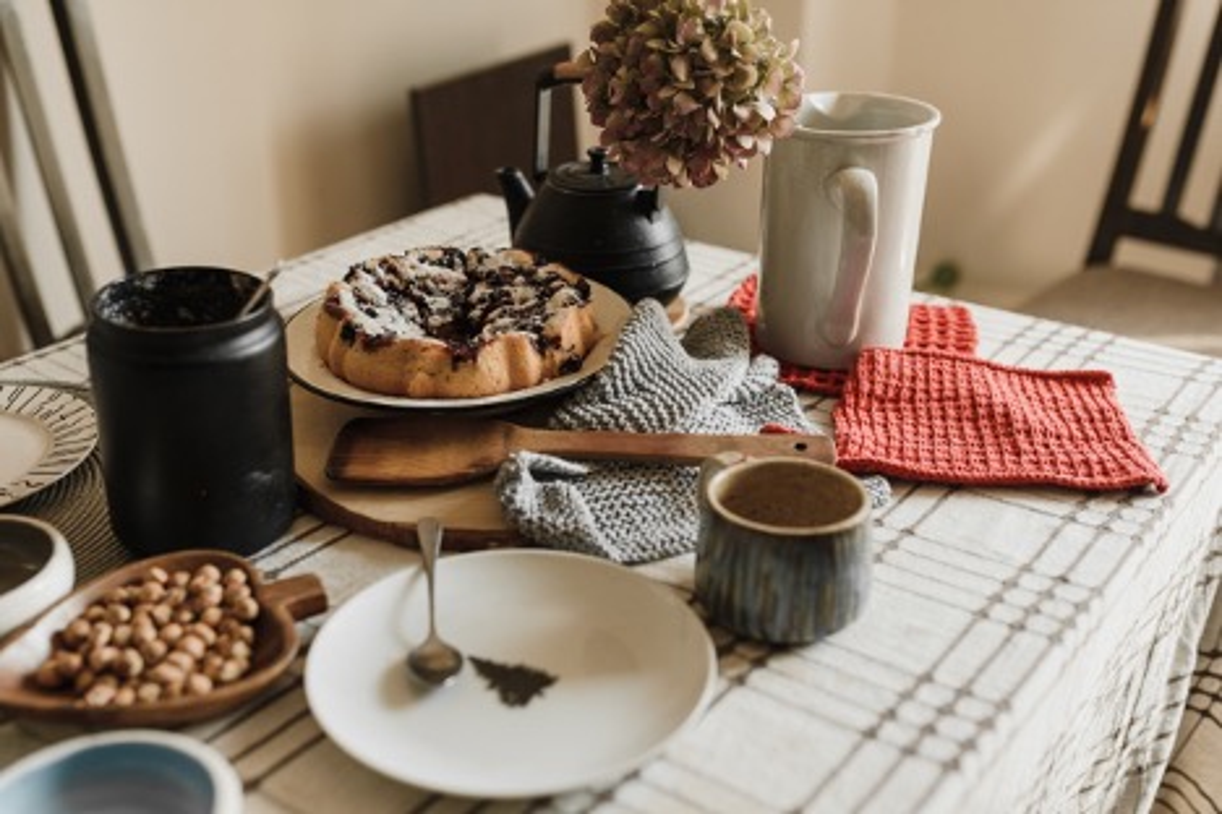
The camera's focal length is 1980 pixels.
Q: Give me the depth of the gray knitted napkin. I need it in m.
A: 1.219 metres
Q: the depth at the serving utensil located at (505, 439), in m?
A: 1.194 metres
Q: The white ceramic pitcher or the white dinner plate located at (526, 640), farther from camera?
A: The white ceramic pitcher
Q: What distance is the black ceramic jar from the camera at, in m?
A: 1.067 metres
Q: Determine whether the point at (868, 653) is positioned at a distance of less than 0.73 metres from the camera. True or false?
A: False
